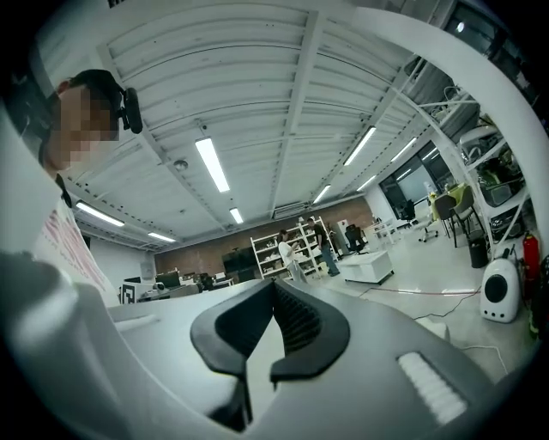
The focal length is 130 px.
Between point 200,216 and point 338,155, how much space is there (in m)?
4.395

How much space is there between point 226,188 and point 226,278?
3.520 m

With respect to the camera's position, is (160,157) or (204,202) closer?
(160,157)

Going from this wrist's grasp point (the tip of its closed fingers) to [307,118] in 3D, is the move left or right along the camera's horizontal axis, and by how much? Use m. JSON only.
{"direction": "right", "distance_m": 0.567}

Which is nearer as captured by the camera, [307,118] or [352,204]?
[307,118]

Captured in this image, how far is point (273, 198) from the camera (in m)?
4.119

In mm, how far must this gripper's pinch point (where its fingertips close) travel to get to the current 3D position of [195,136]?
2181

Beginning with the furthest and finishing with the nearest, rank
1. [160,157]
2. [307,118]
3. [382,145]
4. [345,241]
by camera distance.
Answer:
[345,241], [382,145], [307,118], [160,157]

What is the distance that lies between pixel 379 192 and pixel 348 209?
1555mm

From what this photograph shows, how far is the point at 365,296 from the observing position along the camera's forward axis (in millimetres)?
1509

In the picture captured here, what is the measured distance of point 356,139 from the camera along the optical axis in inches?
103.58

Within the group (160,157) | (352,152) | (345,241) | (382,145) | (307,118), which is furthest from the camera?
(345,241)

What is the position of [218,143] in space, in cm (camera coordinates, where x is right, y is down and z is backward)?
(-87.7, -114.0, -180.9)

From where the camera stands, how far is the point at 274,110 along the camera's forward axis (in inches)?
62.73

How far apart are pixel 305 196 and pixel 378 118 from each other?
11.691ft

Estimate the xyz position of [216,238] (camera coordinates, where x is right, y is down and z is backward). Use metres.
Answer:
(-2.234, 0.882, -4.791)

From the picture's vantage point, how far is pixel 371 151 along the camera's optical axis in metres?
3.276

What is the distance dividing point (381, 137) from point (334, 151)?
1.568 m

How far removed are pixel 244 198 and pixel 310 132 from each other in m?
2.454

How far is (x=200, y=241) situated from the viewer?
4.655 m

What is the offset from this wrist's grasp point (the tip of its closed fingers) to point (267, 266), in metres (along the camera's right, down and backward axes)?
(-0.245, 1.787, -4.413)

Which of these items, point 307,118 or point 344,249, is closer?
point 307,118

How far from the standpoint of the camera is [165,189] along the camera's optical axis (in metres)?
2.233

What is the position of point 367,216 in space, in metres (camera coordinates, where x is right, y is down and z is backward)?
(3.981, 0.054, -4.886)

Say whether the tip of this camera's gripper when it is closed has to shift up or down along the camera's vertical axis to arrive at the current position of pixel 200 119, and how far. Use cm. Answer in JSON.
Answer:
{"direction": "up", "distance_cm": 132.0}

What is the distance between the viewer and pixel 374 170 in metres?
4.554

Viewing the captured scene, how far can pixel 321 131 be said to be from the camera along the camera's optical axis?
87.61 inches
